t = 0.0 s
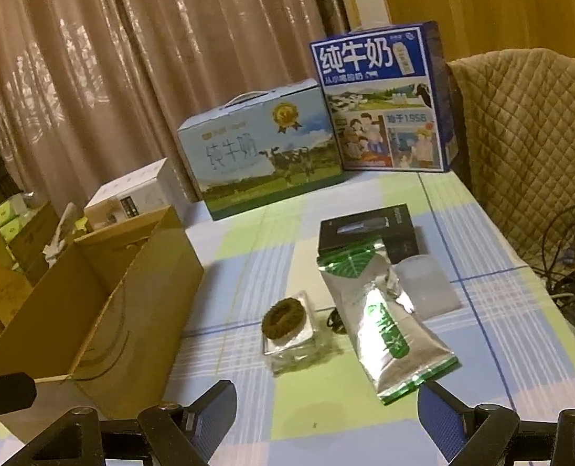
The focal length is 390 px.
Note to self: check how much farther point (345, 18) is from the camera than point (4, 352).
My estimate is 96.2 centimetres.
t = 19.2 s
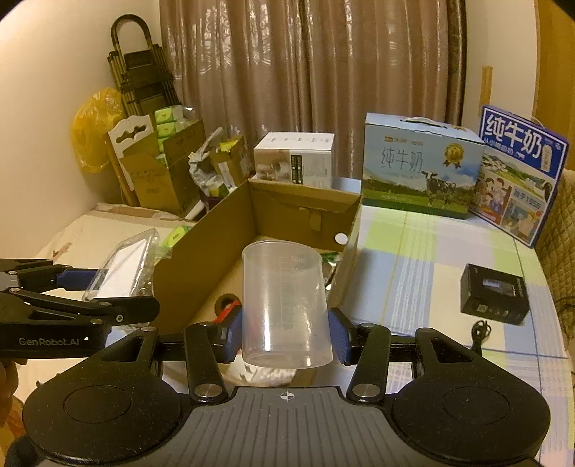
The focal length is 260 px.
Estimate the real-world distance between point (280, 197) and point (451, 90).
Roughly 122.7 centimetres.
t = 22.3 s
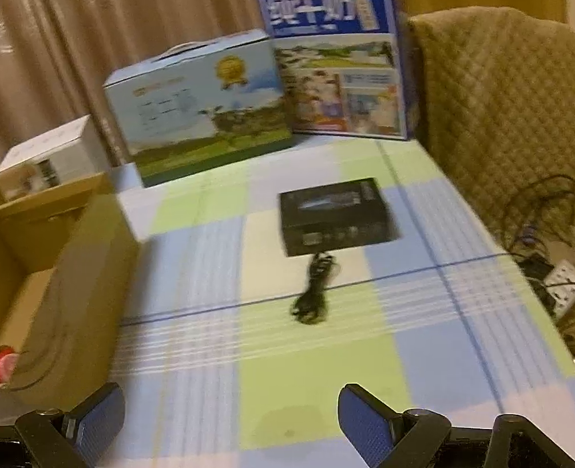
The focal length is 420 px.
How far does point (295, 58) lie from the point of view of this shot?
Roughly 68.4 centimetres from the viewpoint.
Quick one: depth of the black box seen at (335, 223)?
Looks like 48.3 centimetres.
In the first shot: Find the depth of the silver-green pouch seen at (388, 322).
It's about 35.8 centimetres away.
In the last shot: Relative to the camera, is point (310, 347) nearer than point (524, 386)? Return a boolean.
false
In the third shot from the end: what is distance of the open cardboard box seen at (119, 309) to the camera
I'd estimate 38.4 centimetres.
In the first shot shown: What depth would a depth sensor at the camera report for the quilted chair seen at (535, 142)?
It's about 70.8 centimetres away.
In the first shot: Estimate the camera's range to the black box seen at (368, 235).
Around 48.9 centimetres.
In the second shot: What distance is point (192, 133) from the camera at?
The depth is 119.5 centimetres.
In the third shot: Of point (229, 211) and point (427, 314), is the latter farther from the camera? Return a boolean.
false
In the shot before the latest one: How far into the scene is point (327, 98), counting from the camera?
Its depth is about 131.9 centimetres.
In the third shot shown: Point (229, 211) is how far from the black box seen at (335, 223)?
They're about 19.0 centimetres apart.
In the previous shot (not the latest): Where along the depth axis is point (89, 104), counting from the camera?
The camera is 102.6 centimetres from point (89, 104).
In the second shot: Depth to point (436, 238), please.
The camera is 50.8 centimetres from point (436, 238).
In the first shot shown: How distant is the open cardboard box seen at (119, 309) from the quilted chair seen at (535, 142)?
Best guess: 82.6 centimetres.
